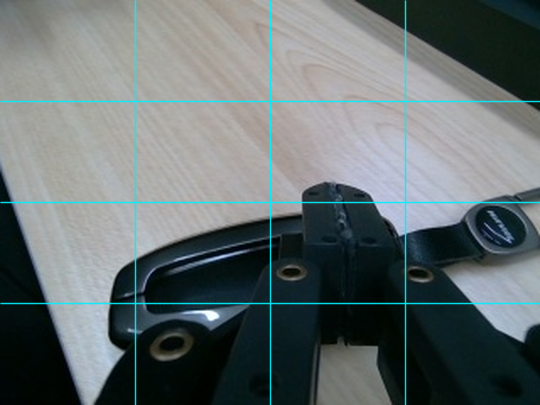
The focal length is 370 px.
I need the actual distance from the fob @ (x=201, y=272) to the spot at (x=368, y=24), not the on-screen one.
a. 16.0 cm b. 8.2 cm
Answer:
a
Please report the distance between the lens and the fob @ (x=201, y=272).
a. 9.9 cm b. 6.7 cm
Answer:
a
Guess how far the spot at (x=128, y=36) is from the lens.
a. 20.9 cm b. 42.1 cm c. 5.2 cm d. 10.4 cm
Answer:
a
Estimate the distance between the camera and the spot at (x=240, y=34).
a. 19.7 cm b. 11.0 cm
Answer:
a
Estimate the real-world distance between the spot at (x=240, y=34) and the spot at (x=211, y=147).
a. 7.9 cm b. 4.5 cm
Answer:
a
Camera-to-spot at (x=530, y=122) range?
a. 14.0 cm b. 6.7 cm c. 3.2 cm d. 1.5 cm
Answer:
a
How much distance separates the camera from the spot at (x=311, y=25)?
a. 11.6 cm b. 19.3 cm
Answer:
b
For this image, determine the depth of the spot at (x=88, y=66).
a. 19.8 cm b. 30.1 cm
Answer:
a
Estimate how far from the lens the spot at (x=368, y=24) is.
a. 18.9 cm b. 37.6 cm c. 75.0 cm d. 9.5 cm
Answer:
a
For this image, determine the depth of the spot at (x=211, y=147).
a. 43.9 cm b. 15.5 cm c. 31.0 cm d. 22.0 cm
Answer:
b
